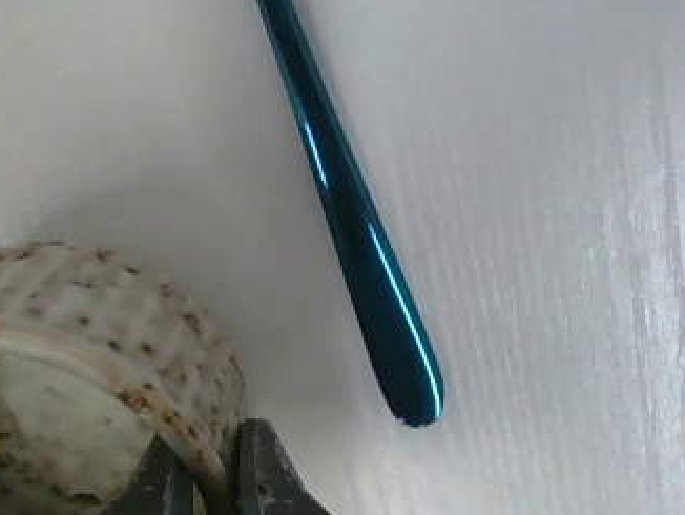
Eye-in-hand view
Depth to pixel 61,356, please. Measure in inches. 4.4
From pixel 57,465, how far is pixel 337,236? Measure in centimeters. 7.3
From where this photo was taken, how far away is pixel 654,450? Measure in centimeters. 15.2
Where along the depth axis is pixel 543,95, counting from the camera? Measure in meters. 0.141
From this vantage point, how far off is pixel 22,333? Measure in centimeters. 11.3
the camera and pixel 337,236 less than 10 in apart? yes
